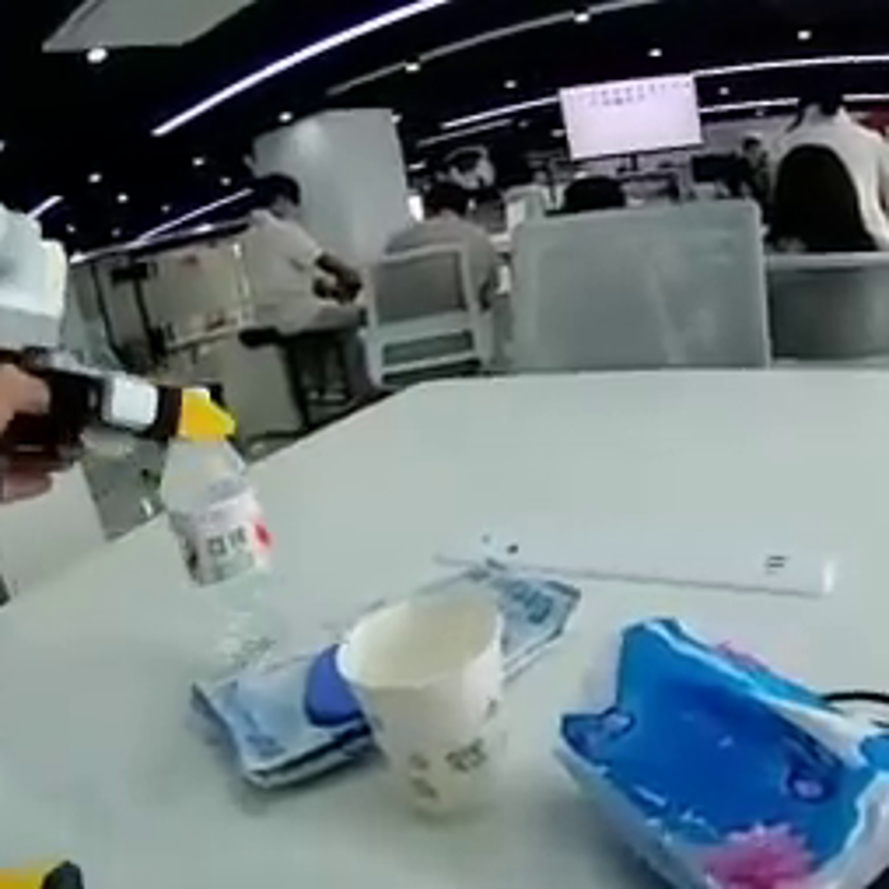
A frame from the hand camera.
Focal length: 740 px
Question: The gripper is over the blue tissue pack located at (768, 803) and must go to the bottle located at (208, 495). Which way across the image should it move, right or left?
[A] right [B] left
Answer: B

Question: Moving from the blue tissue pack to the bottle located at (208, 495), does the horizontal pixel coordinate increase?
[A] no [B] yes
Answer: A

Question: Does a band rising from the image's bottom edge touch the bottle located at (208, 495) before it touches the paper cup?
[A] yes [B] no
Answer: B

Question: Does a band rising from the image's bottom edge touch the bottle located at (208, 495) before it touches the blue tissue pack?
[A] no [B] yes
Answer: A

